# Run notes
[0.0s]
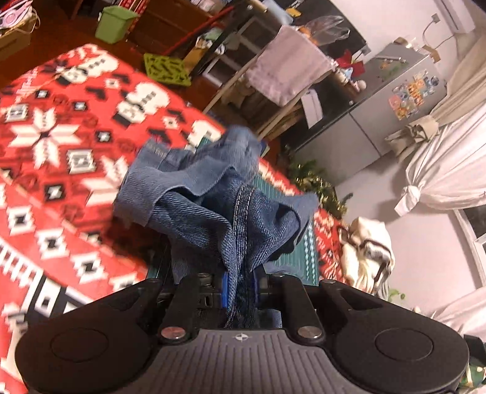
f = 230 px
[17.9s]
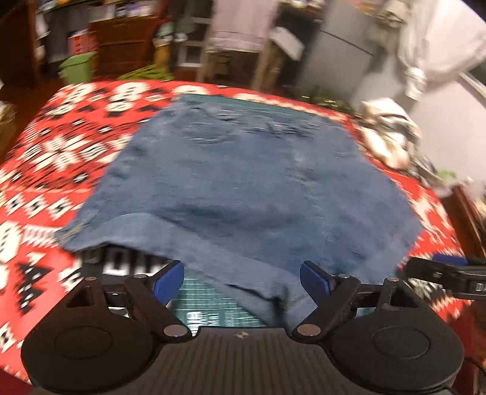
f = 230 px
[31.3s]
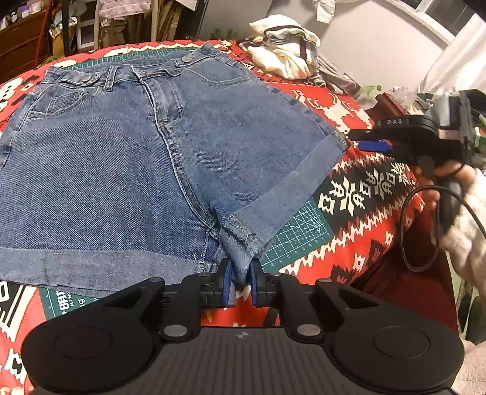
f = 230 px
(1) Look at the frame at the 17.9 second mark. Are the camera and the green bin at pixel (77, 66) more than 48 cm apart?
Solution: Yes.
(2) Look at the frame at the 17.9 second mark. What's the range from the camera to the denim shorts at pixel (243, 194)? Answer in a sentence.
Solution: The denim shorts at pixel (243, 194) appear at a camera distance of 26.5 cm.
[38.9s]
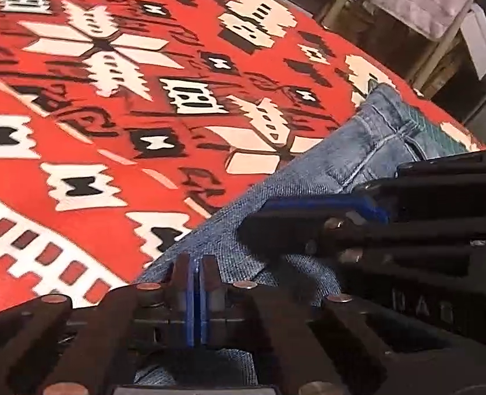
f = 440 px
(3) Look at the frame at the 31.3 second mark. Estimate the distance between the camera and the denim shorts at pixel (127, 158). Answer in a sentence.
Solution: The camera depth at the denim shorts at pixel (127, 158) is 19.9 cm.
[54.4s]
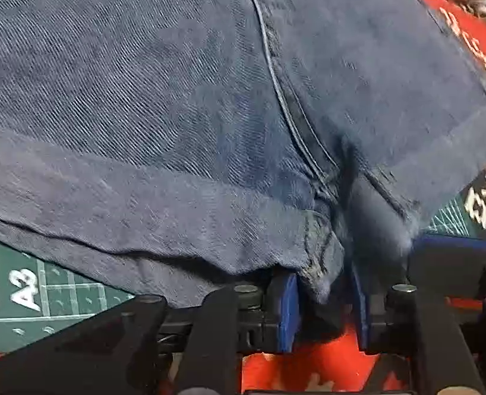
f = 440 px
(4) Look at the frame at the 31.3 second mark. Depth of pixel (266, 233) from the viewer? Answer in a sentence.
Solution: The depth of pixel (266, 233) is 19.1 cm.
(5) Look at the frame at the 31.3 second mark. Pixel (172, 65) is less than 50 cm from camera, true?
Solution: Yes.
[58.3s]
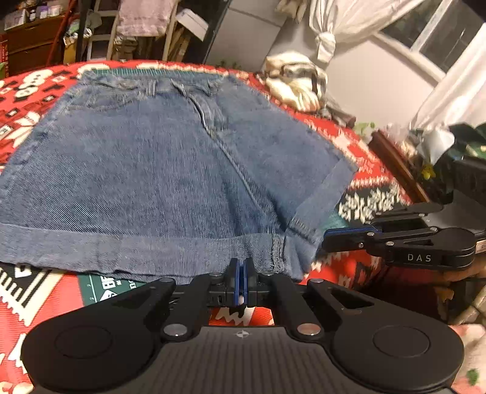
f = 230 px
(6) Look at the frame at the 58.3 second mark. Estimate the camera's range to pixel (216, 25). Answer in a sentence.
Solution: Measured from the camera, pixel (216, 25) is 119.5 cm away.
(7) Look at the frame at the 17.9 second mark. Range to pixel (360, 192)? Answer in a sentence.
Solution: The camera is separated from pixel (360, 192) by 32.8 cm.
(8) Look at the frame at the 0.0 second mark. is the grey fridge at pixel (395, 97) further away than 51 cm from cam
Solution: Yes.
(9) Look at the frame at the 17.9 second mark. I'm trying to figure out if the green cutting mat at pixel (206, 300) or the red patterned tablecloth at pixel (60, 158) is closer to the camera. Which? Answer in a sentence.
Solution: Of the green cutting mat at pixel (206, 300) and the red patterned tablecloth at pixel (60, 158), the one in front from the camera's view is the green cutting mat.
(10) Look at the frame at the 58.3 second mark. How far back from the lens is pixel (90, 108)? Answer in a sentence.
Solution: The depth of pixel (90, 108) is 22.1 cm.
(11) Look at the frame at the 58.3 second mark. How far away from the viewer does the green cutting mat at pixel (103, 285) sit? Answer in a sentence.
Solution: Looking through the camera, the green cutting mat at pixel (103, 285) is about 13.6 cm away.
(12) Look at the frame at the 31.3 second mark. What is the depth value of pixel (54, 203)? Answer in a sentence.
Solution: Pixel (54, 203) is at a depth of 15.4 cm.
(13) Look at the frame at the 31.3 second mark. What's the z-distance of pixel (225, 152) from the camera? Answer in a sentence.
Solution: The distance between the lens and pixel (225, 152) is 23.5 cm.
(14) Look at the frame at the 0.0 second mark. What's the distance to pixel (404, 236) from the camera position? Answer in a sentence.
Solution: The camera is separated from pixel (404, 236) by 122.7 cm.
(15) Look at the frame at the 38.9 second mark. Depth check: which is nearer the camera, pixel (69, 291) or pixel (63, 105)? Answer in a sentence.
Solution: Pixel (69, 291) and pixel (63, 105) differ in depth, and the closer of them is pixel (69, 291).
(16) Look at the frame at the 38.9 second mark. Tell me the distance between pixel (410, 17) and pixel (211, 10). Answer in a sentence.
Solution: distance from pixel (410, 17) to pixel (211, 10) is roughly 92.3 cm
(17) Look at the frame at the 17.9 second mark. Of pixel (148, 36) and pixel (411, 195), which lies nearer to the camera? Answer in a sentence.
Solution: Of pixel (148, 36) and pixel (411, 195), the lower depth value goes to pixel (411, 195).
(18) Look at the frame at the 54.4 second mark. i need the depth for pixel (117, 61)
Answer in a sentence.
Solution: The range from the camera to pixel (117, 61) is 17.2 cm.
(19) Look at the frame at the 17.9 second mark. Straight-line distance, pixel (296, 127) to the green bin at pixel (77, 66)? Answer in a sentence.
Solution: The segment joining pixel (296, 127) and the green bin at pixel (77, 66) has a length of 164.5 cm.
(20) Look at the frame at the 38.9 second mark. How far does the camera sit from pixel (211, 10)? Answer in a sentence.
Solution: Pixel (211, 10) lies at roughly 34.3 cm from the camera.
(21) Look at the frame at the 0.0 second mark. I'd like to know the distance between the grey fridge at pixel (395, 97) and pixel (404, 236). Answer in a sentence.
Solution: The direct distance between the grey fridge at pixel (395, 97) and pixel (404, 236) works out to 95.1 cm.
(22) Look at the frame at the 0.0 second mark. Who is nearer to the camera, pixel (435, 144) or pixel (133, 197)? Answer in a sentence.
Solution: Of pixel (435, 144) and pixel (133, 197), the one in front from the camera's view is pixel (133, 197).
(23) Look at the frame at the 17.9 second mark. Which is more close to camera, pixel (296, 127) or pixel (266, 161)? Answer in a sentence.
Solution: Of pixel (296, 127) and pixel (266, 161), the shallower in depth is pixel (266, 161).
